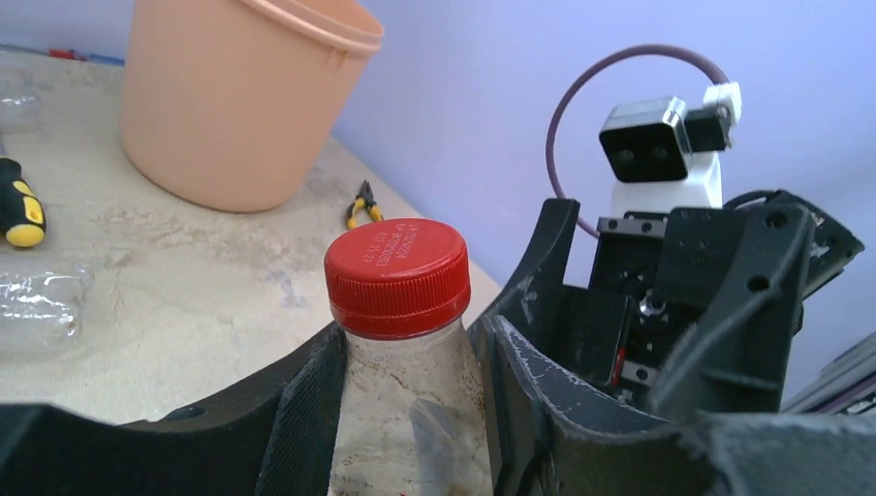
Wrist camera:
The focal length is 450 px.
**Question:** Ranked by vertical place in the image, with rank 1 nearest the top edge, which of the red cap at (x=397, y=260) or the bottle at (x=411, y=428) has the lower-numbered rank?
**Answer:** the red cap

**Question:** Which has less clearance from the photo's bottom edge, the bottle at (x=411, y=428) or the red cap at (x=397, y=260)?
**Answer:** the bottle

